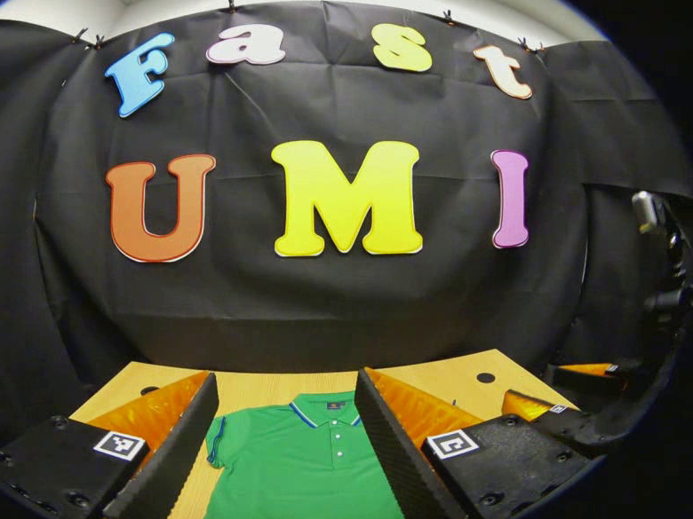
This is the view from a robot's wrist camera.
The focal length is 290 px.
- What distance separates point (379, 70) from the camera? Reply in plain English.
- Point (379, 70) sits 0.625 m from the camera.
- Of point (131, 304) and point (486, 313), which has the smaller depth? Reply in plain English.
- Of point (131, 304) and point (486, 313), nearest the camera position is point (131, 304).
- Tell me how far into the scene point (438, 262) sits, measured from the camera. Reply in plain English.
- The distance between the lens and point (438, 262) is 0.668 m.
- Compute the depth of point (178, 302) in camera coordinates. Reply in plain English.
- The z-distance from the camera to point (178, 302) is 0.579 m.
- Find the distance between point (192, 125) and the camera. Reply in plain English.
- From the lens, point (192, 125) is about 0.571 m away.
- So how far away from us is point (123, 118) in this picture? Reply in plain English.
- Point (123, 118) sits 0.529 m from the camera.
